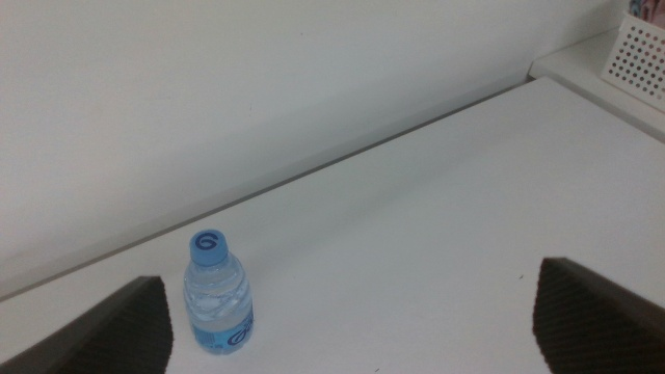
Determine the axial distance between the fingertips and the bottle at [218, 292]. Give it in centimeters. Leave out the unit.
28.4
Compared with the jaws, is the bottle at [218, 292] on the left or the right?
left
